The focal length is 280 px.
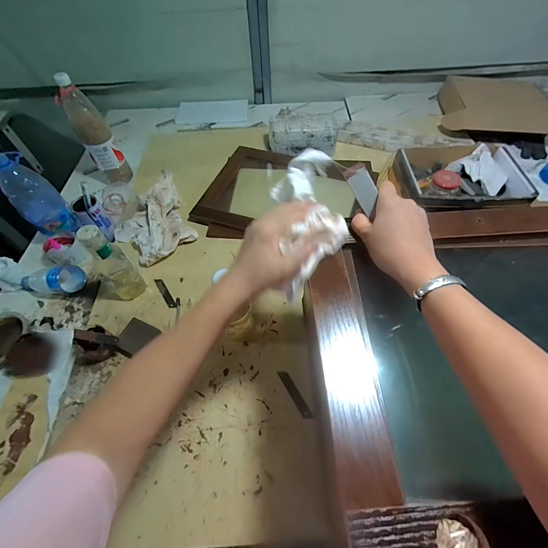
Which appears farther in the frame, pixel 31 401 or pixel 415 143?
pixel 415 143

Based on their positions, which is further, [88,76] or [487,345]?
[88,76]

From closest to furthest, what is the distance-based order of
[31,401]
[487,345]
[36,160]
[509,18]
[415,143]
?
[487,345], [31,401], [415,143], [509,18], [36,160]

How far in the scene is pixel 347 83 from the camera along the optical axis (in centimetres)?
119.0

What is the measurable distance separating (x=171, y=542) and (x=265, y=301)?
43.5 centimetres

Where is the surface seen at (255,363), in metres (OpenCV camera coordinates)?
(-0.038, 0.183, 0.580)

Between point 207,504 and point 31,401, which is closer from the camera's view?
point 207,504

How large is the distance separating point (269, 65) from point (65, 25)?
76.5cm

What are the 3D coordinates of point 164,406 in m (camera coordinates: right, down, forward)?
(-0.117, 0.141, 0.301)

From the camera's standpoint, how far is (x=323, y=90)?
47.20 inches

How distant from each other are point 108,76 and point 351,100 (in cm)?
103.2

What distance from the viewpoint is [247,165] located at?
2.975ft

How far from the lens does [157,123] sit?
1.125m

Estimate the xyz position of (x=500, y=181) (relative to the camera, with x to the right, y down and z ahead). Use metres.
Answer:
(0.629, -0.259, 0.785)

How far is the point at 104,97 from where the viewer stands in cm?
124.9

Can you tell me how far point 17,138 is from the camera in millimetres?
1174

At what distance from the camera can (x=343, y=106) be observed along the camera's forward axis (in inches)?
46.43

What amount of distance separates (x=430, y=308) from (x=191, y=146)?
1.020m

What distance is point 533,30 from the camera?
3.449 ft

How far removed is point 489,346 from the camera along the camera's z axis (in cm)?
21.1

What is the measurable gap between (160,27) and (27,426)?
1.440 metres

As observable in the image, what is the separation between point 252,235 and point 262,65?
109.1 cm

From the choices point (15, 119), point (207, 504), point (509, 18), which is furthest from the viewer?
point (15, 119)
